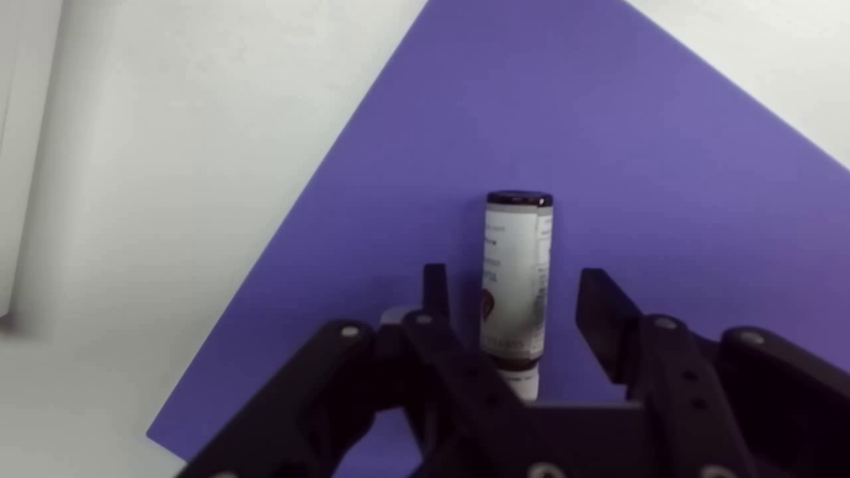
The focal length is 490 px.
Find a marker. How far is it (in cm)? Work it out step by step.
Position in the image: (516, 278)
Endpoints: (483, 294), (546, 297)
Size in pixels = sqrt((546 - 483)^2 + (297 - 294)^2) = 63 px
Actual size: about 2.4 cm
Distance = focal length * actual size / size in pixels = 490 * 2.4 / 63 = 18.7 cm
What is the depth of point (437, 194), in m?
0.19
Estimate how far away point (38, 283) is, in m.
0.21
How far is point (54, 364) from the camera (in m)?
0.22
